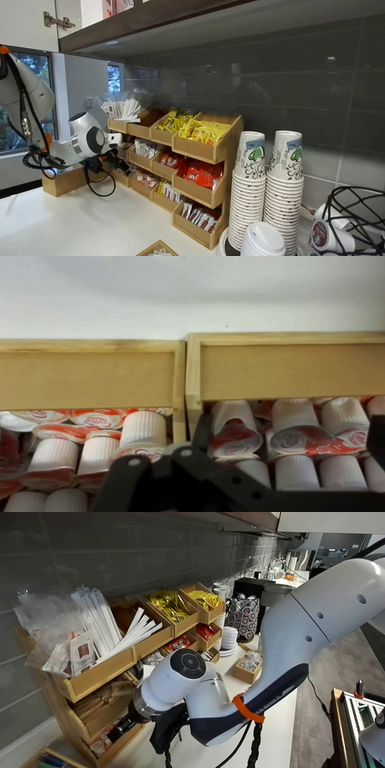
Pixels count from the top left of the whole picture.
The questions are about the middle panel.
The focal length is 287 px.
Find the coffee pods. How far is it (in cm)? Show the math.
Location: (296, 470)
Opposite edges: (275, 473), (316, 473)
Size in pixels = 316 − 275 = 41 px
Physical size ≈ 2.7 cm
Distance from the camera = focal length × physical size ÷ size in pixels = 287 × 2.7 ÷ 41 = 18.9 cm
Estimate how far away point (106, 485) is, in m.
0.096
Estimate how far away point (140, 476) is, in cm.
10.1
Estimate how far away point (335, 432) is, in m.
0.176
